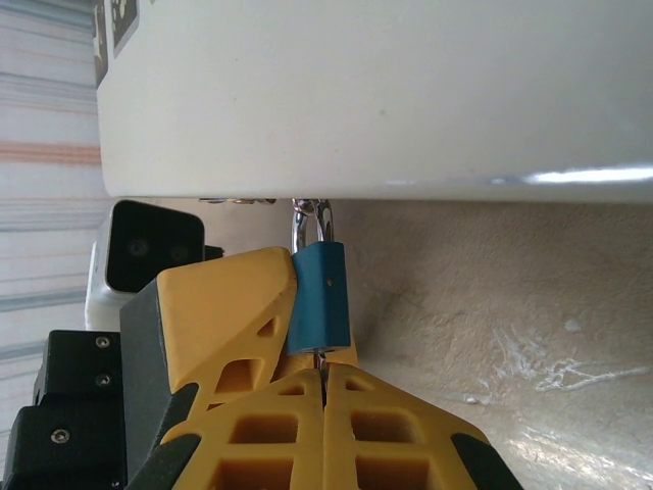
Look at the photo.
dist the spot at (345,419) to the spot at (562,467) (m)? Number only.
0.08
Between the spot at (321,397) and the spot at (249,290), how far is it (m)? Number only.
0.04
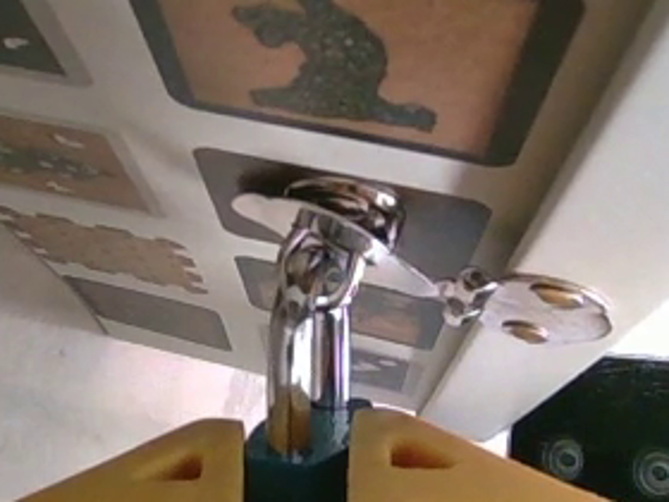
dist the spot at (216,300) to the spot at (467,412) (m)? Number only.
0.04
Between the spot at (457,496) and the spot at (393,51), how far is it (m)? Number only.
0.04
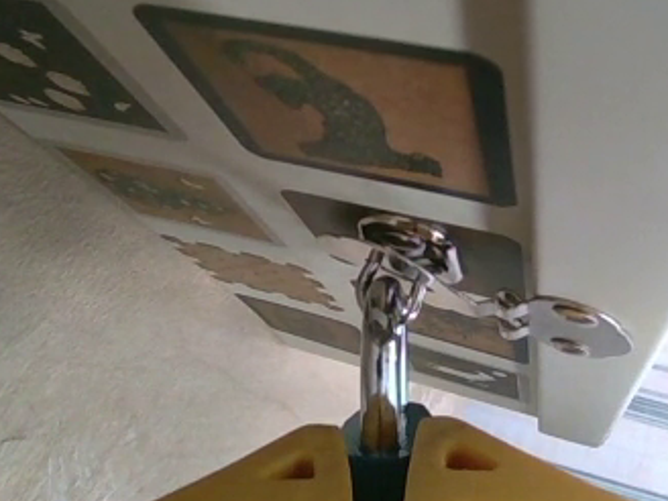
dist the spot at (516,153) to the spot at (282,353) (m)? Number only.
0.16
Between the spot at (267,312) and the spot at (284,170), how far is it (m)? Number only.
0.09
